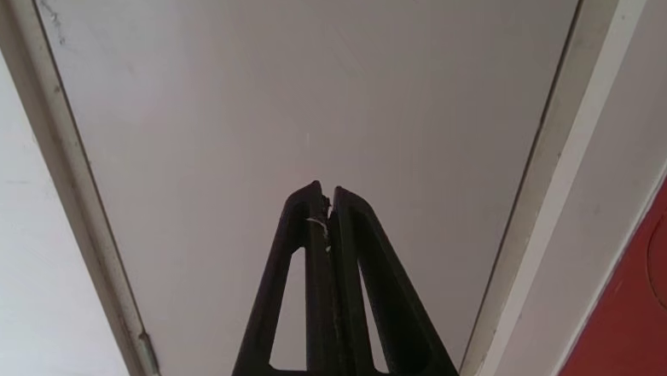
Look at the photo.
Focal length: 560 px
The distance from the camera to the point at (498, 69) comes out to 56.4 centimetres.
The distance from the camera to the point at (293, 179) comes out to 64.4 centimetres.
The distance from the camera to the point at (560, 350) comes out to 78.7 centimetres.
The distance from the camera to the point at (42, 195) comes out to 61.7 centimetres.
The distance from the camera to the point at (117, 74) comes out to 55.6 centimetres.
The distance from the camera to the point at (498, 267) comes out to 74.1 centimetres.
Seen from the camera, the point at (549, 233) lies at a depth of 66.2 centimetres.
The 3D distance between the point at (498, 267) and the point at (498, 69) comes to 28.7 centimetres.
